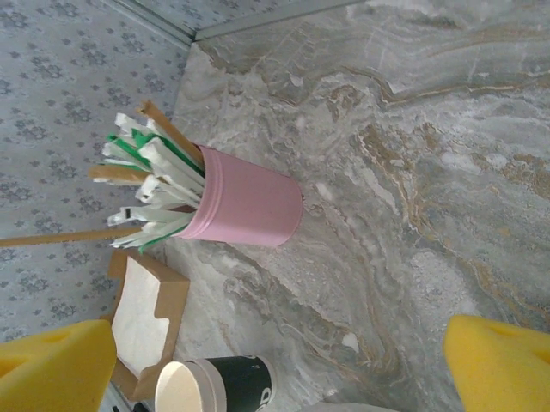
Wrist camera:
Question: For the gripper to line itself up with the paper cup at column 235, row 384, does it need to move left or right?
Answer: Left.

Question: The pink cup at column 251, row 203 stays where it is. Does the paper cup at column 235, row 384 need to move up or down in the image to get there?
Answer: Up.

Question: Answer left or right: which side of the pink cup at column 251, row 203 is the hand on in the photo?
Answer: Right.

Question: Moving the gripper 0.4 metres ahead, are its fingertips carried past the pink cup at column 251, row 203? (Y/N)
Answer: Y.

Question: Would the fingertips stop short of the paper cup at column 235, row 384 with the gripper advancing 0.096 metres? (Y/N)
Answer: Y.

